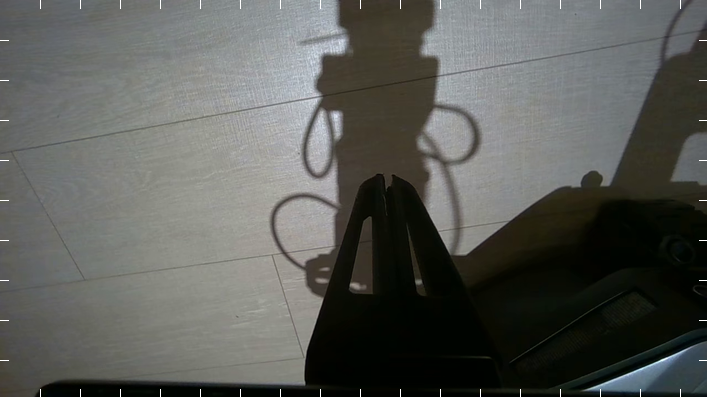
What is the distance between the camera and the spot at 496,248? 0.493 m
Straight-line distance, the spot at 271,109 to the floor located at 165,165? 0.157 m
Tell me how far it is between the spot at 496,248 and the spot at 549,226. 0.074 m
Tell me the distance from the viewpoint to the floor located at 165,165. 0.452 m
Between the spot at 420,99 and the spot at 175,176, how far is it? 0.319 m
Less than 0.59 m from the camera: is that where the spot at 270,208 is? yes
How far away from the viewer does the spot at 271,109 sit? 0.422 m
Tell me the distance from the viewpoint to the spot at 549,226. 0.478 m
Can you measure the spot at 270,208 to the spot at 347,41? 0.226 m
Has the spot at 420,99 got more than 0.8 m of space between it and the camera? no
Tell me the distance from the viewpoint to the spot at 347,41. 0.392 m
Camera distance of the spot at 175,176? 0.458 m
